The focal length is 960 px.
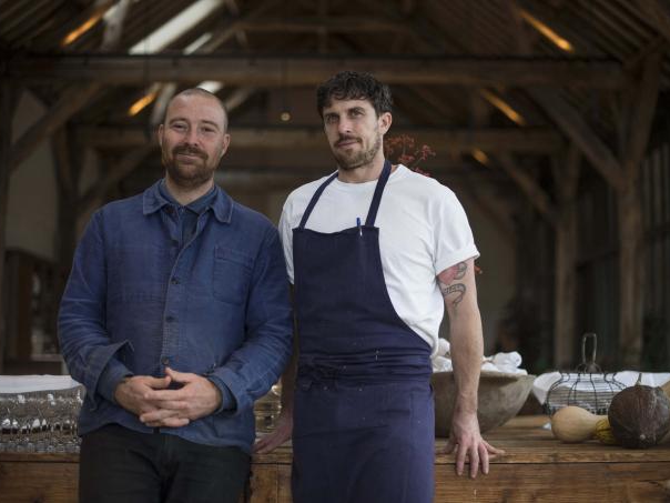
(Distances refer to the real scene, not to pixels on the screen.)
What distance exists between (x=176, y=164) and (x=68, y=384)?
2.24 ft

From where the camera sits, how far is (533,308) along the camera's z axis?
531 inches

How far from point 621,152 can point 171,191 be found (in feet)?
26.0

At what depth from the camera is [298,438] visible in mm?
2044

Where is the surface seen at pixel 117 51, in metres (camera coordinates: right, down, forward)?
(-2.20, -2.02, 9.73)

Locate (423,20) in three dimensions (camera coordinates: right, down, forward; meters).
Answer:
(1.15, -3.01, 12.51)

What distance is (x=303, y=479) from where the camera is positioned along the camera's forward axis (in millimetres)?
2026

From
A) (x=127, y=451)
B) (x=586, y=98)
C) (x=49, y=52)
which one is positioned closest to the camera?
(x=127, y=451)

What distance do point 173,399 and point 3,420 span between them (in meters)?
0.62

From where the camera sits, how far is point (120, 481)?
192 cm

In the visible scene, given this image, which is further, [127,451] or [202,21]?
[202,21]

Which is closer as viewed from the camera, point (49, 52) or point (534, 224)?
point (49, 52)

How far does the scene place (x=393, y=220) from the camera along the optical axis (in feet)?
6.83

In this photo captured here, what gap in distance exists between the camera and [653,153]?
35.7 feet

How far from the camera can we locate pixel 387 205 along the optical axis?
6.88ft

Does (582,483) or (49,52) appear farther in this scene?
(49,52)

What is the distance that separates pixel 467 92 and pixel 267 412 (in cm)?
1070

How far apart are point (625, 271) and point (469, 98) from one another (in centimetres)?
418

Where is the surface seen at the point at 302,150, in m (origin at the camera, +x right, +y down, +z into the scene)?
(-0.54, -1.67, 15.94)

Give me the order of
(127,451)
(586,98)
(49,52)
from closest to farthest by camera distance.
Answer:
(127,451) < (49,52) < (586,98)

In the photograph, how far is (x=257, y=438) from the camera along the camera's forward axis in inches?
97.6

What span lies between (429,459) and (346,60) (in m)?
7.22

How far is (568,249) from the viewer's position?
12.2 m
